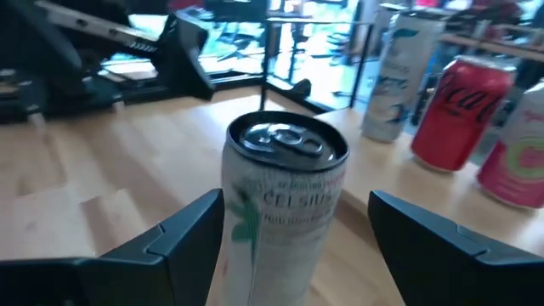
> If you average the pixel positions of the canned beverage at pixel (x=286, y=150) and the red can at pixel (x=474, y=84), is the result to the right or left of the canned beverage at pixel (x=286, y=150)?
Right.
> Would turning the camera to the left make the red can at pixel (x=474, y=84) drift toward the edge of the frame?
Yes.
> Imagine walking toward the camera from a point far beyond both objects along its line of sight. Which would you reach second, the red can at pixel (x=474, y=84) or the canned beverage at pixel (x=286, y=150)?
The canned beverage.
